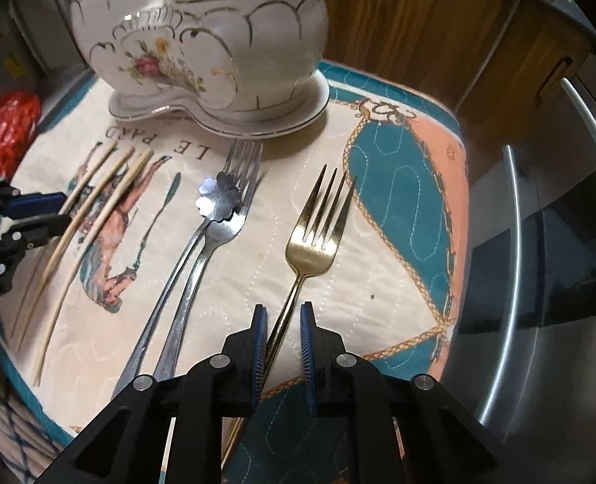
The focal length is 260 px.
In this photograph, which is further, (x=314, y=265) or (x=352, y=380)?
(x=314, y=265)

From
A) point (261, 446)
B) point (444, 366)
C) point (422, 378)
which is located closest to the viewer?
point (422, 378)

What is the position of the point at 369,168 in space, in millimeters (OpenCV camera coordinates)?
(48, -48, 160)

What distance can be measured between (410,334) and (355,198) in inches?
3.39

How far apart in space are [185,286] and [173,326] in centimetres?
2.3

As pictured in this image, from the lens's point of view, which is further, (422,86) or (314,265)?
(422,86)

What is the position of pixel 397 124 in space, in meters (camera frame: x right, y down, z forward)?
(0.080, -0.094, 0.177)

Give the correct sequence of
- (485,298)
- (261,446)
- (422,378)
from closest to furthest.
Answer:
1. (422,378)
2. (261,446)
3. (485,298)

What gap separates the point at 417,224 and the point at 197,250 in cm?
13.4

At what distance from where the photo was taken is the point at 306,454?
0.101 meters

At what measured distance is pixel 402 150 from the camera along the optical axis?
168mm

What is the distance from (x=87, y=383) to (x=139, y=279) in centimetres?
8.0

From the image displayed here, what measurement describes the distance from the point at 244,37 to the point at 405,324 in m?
0.164

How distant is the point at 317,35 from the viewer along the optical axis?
0.100 m

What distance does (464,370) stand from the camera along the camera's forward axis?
32.9 cm

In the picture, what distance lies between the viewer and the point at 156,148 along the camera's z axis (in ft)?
0.518

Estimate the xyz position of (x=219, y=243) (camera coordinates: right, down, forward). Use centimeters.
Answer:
(-4.4, 0.1, 13.8)

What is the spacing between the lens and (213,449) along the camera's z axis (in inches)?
1.70

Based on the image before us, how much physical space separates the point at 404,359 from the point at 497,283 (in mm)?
370

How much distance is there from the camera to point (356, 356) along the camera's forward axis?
8.0 centimetres

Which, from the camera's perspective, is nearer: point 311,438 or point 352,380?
point 352,380

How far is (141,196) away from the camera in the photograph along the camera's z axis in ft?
0.475

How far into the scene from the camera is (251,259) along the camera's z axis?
0.136 m
